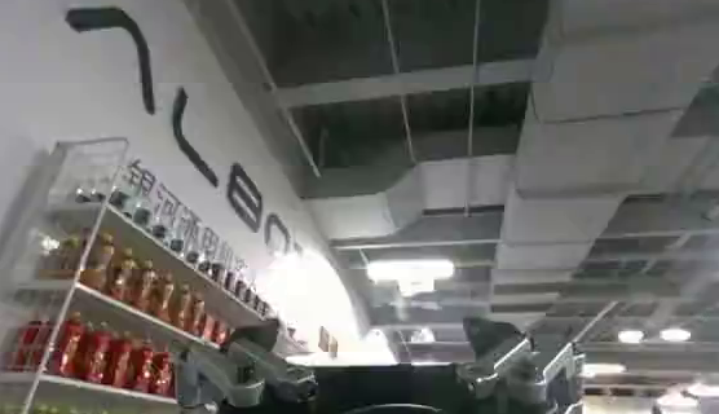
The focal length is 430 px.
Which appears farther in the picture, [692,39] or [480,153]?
[480,153]

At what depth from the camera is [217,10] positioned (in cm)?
28.3

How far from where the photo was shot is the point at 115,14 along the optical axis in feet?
0.657

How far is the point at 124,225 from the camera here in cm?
14.9

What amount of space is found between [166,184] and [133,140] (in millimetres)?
28

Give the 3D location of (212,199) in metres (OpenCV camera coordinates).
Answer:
(-0.090, -0.004, 0.262)

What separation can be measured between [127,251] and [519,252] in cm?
37.5

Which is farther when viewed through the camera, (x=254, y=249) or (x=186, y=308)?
(x=254, y=249)

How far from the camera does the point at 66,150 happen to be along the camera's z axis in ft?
0.530

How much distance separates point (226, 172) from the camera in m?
0.280

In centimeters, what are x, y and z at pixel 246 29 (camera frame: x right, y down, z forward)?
(-8.2, -12.8, 31.4)

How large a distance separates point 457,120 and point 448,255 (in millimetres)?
158

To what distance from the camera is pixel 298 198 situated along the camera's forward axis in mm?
386

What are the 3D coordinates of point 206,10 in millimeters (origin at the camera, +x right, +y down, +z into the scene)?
(-96, -123, 272)

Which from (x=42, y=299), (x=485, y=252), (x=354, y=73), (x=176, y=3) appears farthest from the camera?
(x=485, y=252)

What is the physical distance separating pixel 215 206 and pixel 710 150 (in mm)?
342

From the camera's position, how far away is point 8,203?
5.56 inches

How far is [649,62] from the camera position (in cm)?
22.6

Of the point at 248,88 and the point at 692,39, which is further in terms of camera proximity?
the point at 248,88

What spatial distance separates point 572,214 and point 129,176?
1.093 ft

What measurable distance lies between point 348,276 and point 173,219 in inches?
12.27

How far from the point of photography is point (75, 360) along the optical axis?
0.137 meters

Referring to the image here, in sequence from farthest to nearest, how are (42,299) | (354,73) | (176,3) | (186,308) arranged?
(354,73)
(176,3)
(186,308)
(42,299)
